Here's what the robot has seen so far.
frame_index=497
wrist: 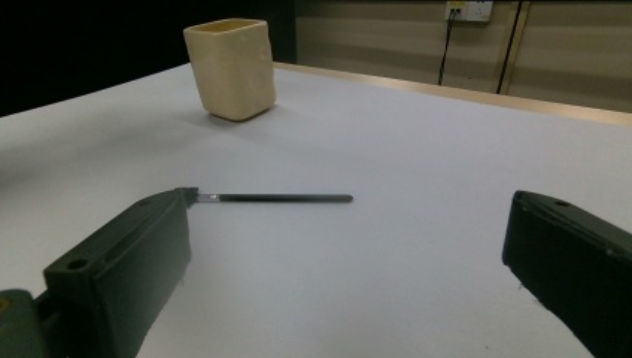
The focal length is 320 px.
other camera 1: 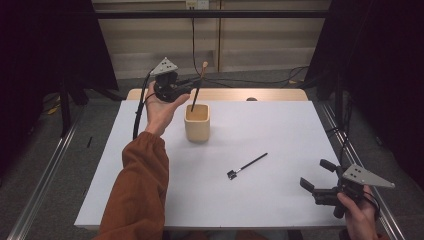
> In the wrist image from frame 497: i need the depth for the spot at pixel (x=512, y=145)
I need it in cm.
around 32.7 cm
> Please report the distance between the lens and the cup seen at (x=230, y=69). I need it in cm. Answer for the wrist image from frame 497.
around 37.6 cm
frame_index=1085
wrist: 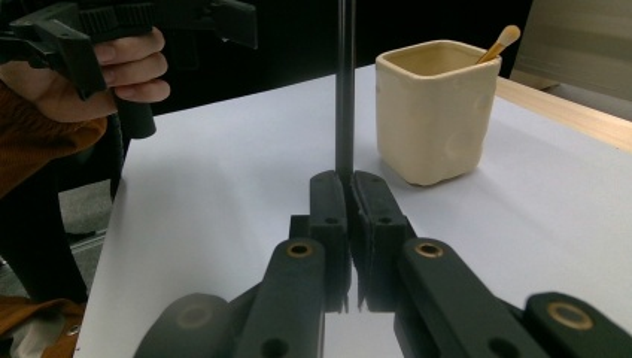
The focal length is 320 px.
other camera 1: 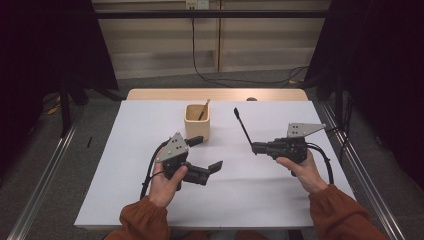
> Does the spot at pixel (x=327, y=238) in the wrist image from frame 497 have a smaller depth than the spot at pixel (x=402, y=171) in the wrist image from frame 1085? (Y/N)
Y
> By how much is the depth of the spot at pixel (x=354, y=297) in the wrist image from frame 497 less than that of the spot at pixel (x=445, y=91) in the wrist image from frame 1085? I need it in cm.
5.1 cm
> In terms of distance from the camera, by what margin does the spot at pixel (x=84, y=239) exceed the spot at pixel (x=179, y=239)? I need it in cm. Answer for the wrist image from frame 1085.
around 117.5 cm
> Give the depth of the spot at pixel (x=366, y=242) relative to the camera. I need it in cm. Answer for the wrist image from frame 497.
around 23.2 cm
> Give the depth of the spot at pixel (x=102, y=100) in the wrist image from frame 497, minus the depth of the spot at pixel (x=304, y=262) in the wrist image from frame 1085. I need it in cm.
46.3 cm
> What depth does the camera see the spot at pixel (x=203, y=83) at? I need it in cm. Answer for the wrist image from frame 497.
around 40.7 cm
